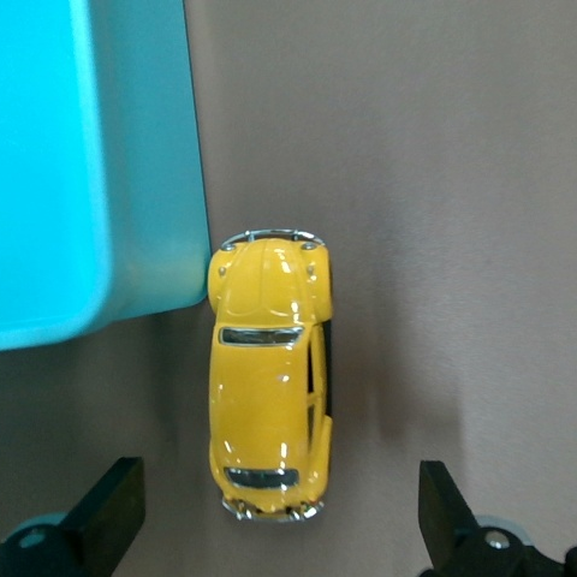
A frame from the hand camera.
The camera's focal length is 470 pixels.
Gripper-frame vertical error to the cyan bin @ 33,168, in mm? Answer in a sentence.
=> Jog 114mm up.
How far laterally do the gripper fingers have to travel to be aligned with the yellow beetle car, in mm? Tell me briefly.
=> 4mm to the left.
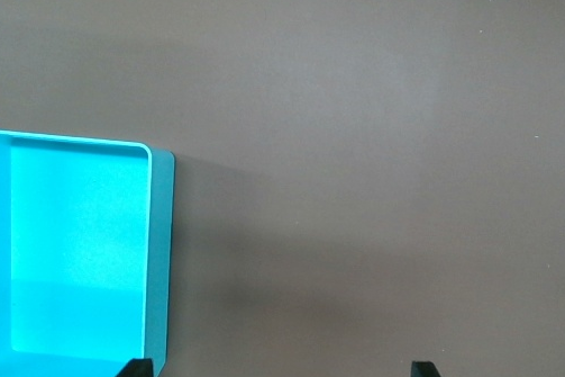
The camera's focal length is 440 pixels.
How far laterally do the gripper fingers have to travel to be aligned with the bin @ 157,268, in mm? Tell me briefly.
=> 181mm to the left.
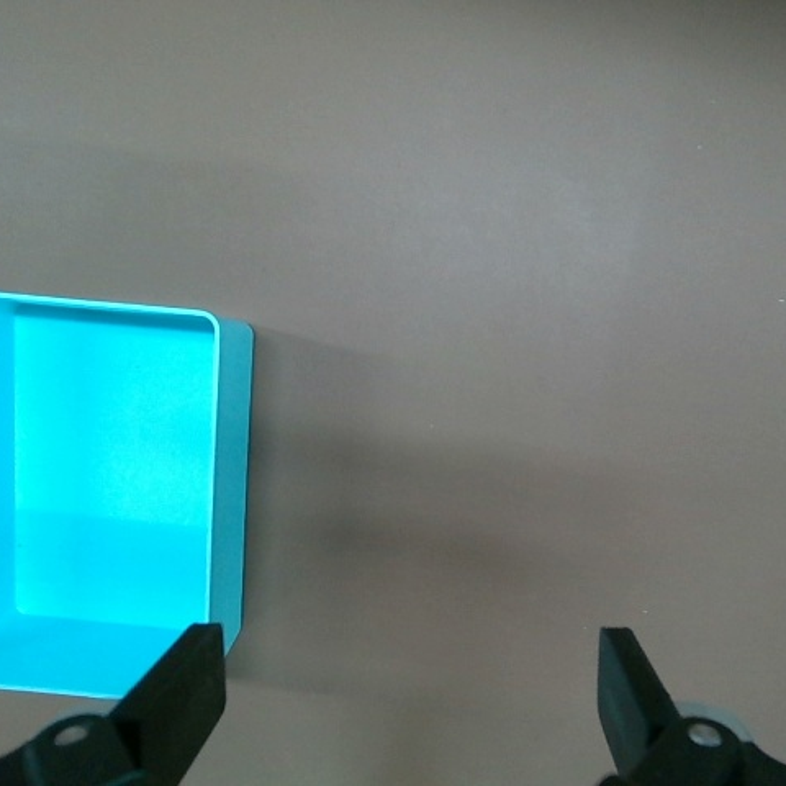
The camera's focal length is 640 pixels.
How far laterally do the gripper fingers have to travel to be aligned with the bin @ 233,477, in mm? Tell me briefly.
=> 179mm to the left.
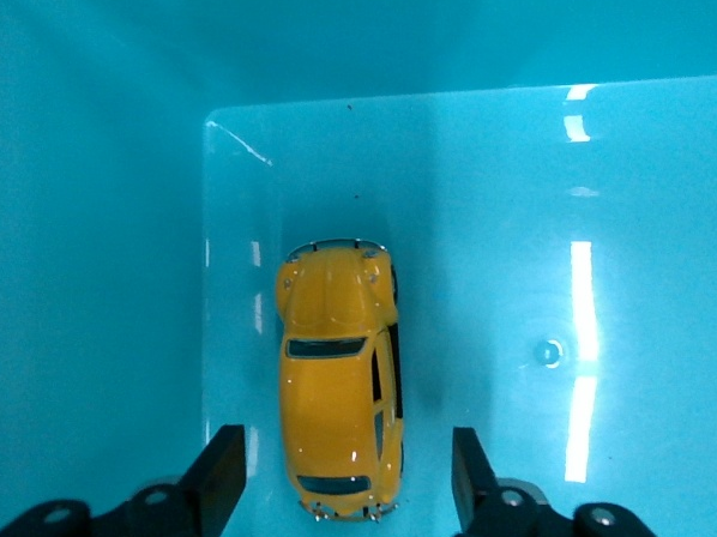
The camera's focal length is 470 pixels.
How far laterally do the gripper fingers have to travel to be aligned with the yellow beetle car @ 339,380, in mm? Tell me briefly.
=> 3mm to the left.
